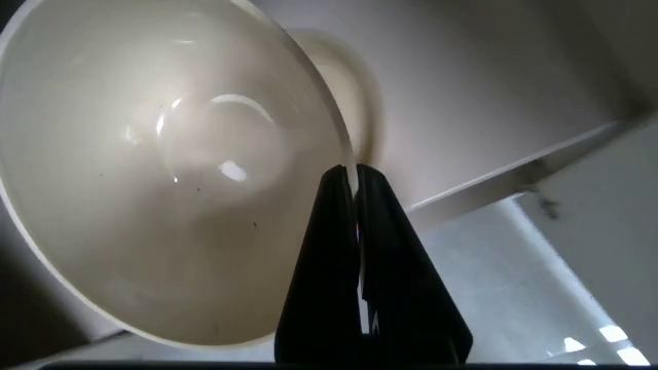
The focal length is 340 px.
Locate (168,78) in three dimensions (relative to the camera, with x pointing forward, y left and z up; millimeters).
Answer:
(171, 81, 53)

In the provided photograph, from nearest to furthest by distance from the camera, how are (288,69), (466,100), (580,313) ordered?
(288,69) → (466,100) → (580,313)

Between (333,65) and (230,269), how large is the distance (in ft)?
0.510

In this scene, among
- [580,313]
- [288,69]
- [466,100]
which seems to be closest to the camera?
[288,69]

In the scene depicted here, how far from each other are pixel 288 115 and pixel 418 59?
0.336 ft

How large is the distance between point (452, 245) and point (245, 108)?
50.8 cm

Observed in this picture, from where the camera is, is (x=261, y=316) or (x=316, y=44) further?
(x=316, y=44)

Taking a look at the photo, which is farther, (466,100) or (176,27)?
(466,100)

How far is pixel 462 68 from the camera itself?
203 mm

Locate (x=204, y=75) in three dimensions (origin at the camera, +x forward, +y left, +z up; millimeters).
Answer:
(173, 63, 55)

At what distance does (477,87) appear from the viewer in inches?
7.81

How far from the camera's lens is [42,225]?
0.485 ft

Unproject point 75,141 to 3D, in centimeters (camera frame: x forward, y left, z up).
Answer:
(16.1, 12.1, 2.0)

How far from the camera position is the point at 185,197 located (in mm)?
193

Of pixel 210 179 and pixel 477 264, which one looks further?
pixel 477 264

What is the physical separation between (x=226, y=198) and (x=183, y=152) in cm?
3.6

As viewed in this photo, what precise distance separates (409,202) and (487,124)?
64 millimetres

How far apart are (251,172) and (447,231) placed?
1.607 ft

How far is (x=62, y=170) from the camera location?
15.7 cm

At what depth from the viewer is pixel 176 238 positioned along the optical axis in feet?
0.610

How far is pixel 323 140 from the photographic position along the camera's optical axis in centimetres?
15.6

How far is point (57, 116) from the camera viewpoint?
5.94 inches

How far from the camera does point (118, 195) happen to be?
178 millimetres
